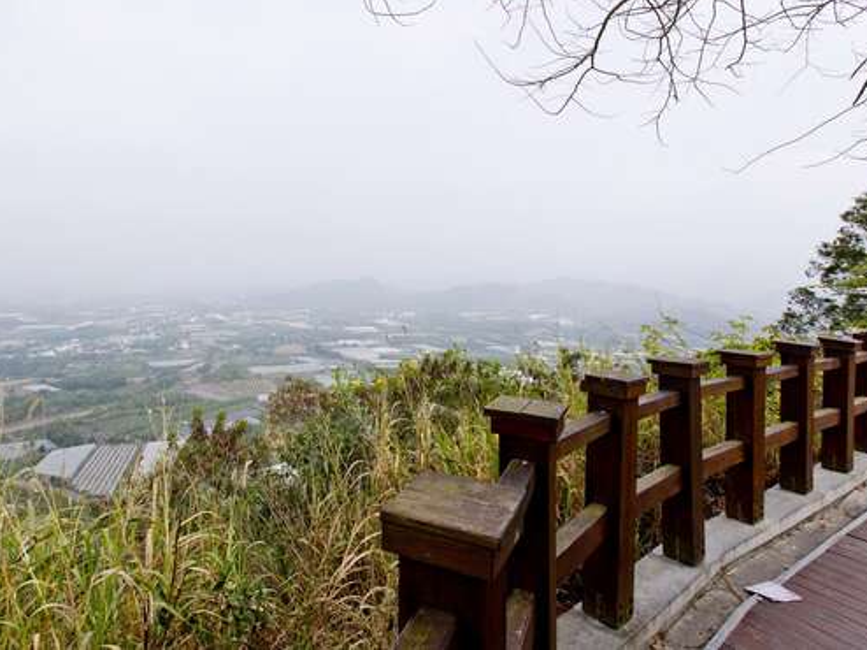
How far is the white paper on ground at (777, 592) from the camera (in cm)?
210.0
